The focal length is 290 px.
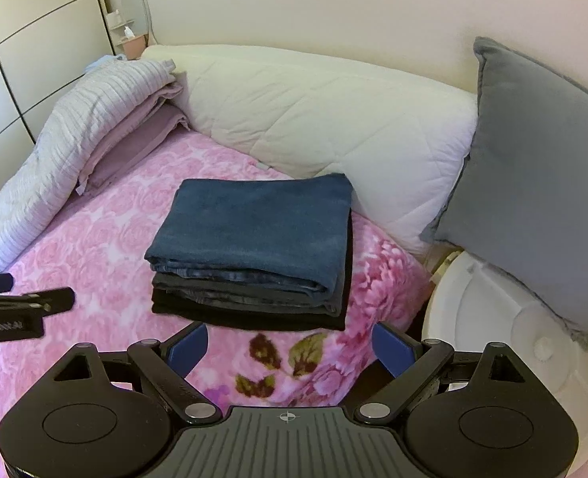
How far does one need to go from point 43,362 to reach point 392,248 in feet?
2.627

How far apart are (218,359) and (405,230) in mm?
429

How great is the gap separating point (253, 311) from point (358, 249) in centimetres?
22.6

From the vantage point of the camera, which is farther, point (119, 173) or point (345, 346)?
point (119, 173)

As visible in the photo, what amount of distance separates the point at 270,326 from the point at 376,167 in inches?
13.74

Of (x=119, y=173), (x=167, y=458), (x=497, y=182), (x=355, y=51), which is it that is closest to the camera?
(x=167, y=458)

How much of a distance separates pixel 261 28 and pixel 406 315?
953mm

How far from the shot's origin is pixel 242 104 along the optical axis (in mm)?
738

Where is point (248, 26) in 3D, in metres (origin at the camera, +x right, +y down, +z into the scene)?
(-0.145, -0.737, 0.814)

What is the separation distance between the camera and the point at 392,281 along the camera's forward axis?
20.12 inches

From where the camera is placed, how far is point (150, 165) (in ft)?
2.928

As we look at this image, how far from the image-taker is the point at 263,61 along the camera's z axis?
67.8cm

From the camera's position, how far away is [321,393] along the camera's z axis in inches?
18.26

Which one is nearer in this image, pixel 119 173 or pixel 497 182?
pixel 497 182

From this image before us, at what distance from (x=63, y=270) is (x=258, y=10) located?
3.251ft

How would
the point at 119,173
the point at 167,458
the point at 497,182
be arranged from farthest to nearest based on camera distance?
the point at 119,173, the point at 497,182, the point at 167,458

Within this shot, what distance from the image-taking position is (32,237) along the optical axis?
72.8 cm

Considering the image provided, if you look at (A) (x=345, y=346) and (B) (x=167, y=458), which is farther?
(A) (x=345, y=346)

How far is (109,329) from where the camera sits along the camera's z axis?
1.622 feet

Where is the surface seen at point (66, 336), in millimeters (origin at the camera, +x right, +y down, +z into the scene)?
(-500, 206, 480)

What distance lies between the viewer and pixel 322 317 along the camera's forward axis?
42.7 cm

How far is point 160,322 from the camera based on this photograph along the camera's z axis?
0.495m

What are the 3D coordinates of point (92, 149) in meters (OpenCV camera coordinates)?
(-0.649, -0.307, 0.769)
